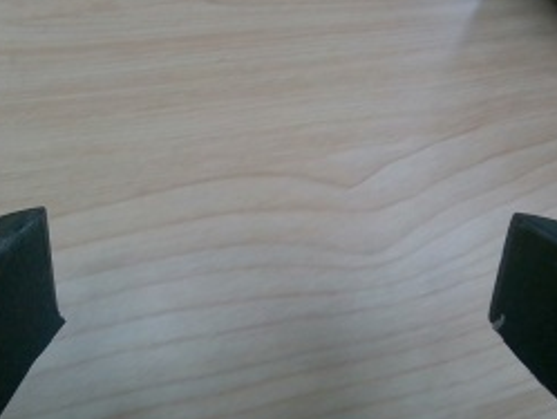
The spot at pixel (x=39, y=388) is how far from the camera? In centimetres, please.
The spot at pixel (x=39, y=388) sits about 11.5 cm away.
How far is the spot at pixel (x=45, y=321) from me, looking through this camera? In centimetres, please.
8.4 cm from the camera.
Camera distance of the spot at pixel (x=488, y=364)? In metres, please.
The depth is 0.136 m.
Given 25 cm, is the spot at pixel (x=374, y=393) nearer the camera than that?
Yes
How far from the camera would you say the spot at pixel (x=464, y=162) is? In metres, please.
Roughly 0.176 m.
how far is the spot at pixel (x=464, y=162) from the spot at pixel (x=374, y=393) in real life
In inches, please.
They're about 3.5 in apart.
